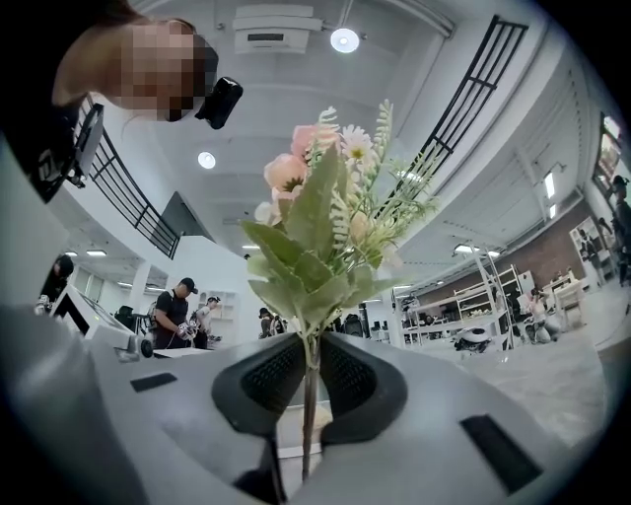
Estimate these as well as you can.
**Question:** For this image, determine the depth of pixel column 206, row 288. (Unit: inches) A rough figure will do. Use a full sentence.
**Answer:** The estimated depth of pixel column 206, row 288 from the camera is 122 in.

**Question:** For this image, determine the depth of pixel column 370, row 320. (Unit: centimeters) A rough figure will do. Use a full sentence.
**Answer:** Seen from the camera, pixel column 370, row 320 lies at a depth of 744 cm.

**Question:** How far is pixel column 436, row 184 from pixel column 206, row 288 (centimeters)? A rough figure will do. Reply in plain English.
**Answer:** Straight-line distance, pixel column 436, row 184 to pixel column 206, row 288: 487 cm.

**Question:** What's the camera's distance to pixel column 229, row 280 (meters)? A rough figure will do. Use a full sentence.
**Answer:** The camera is separated from pixel column 229, row 280 by 3.30 m.

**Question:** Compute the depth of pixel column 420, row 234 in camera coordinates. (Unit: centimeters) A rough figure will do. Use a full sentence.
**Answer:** The camera sees pixel column 420, row 234 at a depth of 233 cm.

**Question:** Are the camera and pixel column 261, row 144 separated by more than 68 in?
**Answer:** Yes.

